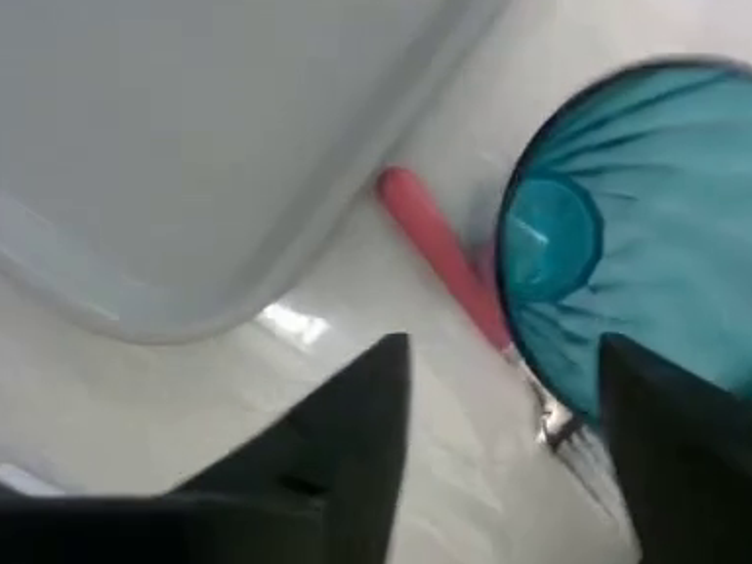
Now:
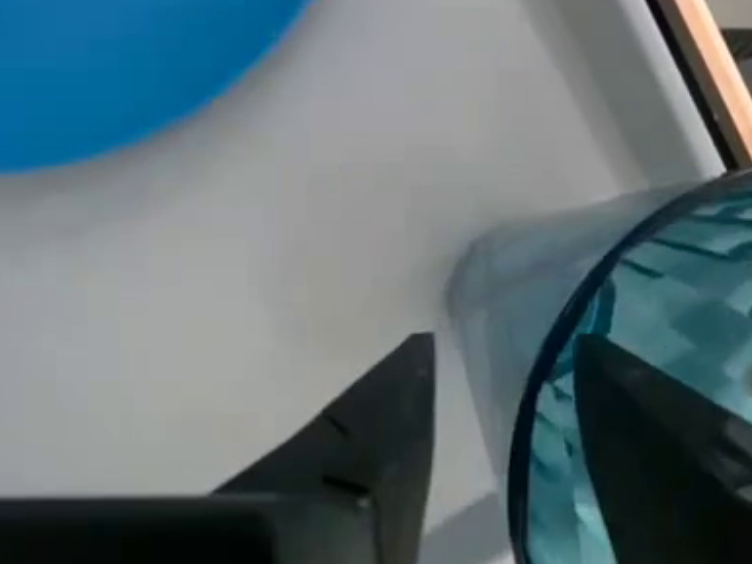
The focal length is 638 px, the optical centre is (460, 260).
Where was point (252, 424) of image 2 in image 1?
[258, 1]
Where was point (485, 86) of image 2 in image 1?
out of view
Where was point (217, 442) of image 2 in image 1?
[237, 24]
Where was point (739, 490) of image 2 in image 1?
on the gripper
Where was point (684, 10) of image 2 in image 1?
out of view
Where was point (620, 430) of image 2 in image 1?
on the gripper
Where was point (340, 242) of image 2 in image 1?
out of view
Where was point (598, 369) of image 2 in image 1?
on the gripper
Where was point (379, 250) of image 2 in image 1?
out of view
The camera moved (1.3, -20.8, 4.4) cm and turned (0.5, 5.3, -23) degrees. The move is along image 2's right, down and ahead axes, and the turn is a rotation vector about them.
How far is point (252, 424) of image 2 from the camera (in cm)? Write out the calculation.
Match in image 1: (258, 1)
Lens distortion: small
With the camera's turn undone = (258, 1) rotated by (-0.5, -5.3, 23) degrees = (314, -71)
Shift in y = -71 - 424 = -495 px
Pixels from centre = -71 - 260 = -331 px
Depth = (focal length * move down - pixels from centre * move ahead) / shift = (638 * (-20.8) - (-331) * 4.4) / (-495) = (-13270.4 - (-1456.4)) / (-495) = -11814 / (-495) = 23.9 cm
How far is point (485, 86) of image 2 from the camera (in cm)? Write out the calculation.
Match in image 1: out of view, so can't triangulate
Estimated depth: about 24.1 cm
